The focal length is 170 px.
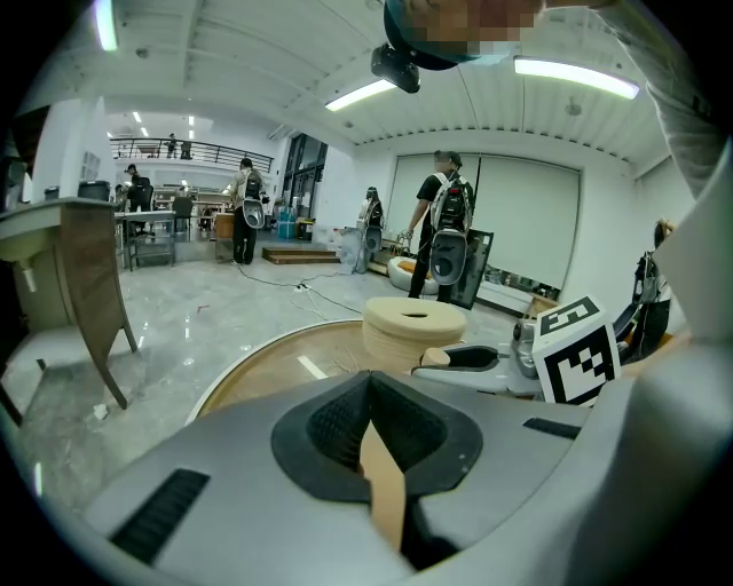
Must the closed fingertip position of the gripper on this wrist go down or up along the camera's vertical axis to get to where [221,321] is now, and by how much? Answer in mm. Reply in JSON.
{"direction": "down", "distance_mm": 160}

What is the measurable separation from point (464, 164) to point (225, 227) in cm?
443.4

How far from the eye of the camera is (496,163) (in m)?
2.204

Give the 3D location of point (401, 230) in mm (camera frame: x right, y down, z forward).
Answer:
(762, -1315, 3639)

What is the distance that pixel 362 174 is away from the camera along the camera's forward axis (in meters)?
3.839

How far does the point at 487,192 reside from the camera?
2.451m

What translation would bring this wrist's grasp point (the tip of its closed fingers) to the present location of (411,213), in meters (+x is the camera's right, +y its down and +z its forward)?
(0.949, -1.692, 3.318)

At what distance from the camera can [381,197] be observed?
3.608 m

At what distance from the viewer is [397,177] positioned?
3.470 meters

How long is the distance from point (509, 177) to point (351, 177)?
3.618 m

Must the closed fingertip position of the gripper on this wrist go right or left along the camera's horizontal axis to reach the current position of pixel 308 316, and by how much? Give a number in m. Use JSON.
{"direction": "left", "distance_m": 0.480}

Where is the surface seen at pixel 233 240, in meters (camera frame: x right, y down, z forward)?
(-2.259, -0.832, 2.421)

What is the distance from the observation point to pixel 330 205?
15.298 ft

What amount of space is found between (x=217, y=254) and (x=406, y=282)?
315.3 centimetres

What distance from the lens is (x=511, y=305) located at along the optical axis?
2.578 metres

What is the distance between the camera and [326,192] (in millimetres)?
4688

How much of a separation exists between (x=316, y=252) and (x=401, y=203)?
2.134 metres

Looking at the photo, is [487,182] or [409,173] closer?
[487,182]

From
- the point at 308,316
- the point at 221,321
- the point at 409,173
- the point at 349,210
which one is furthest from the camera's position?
the point at 349,210

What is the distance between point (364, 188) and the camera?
387.1 cm

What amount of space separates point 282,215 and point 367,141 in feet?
10.198

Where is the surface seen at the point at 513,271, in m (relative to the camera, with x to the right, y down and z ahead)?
(2.516, -0.313, 2.417)

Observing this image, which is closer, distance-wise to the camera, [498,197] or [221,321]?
[221,321]

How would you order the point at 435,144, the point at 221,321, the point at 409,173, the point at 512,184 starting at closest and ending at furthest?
the point at 221,321
the point at 512,184
the point at 435,144
the point at 409,173

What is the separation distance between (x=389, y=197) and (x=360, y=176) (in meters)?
1.067

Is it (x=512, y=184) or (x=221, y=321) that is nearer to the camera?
(x=221, y=321)

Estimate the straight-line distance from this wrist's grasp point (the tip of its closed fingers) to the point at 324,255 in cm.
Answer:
353.0
